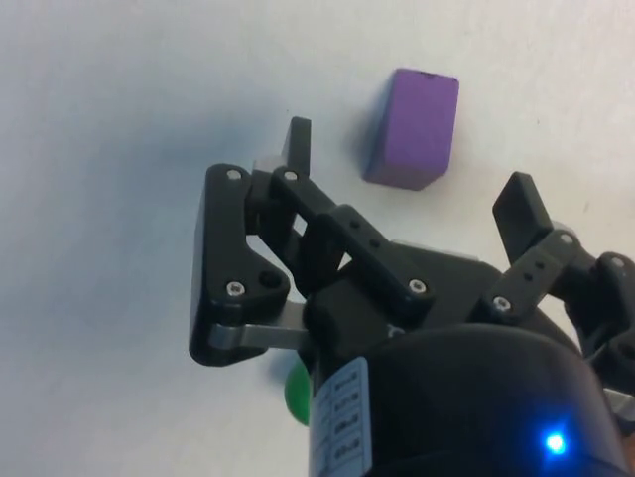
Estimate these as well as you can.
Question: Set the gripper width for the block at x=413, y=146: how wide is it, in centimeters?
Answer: approx. 3.2 centimeters

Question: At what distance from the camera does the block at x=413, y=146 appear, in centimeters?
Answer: approx. 25.8 centimeters

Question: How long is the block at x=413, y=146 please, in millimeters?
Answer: approx. 56 millimeters

